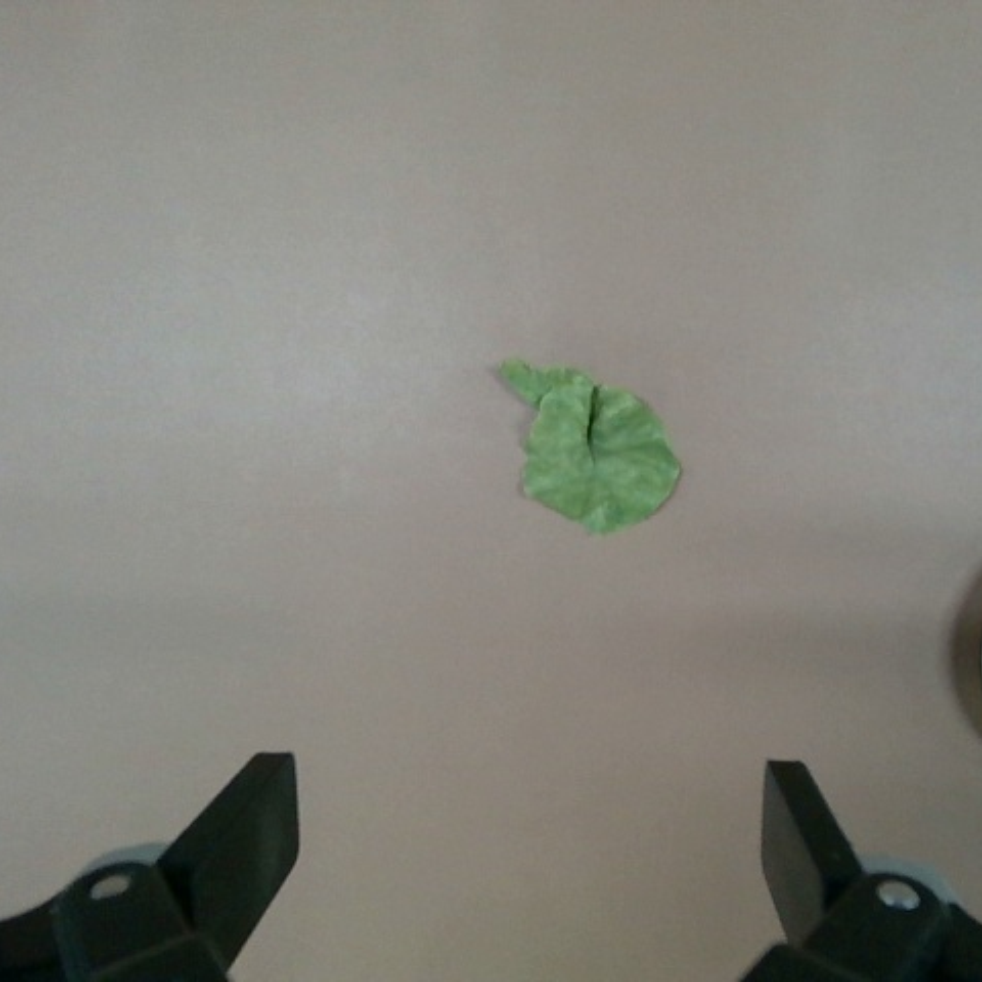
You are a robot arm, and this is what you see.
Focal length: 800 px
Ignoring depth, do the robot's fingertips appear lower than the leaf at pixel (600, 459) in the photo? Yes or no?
Yes.
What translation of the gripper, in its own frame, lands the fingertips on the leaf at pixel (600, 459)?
Move the gripper 2 cm right, 6 cm up and 42 cm forward.
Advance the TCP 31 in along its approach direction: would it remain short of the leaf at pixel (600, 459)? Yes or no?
No.
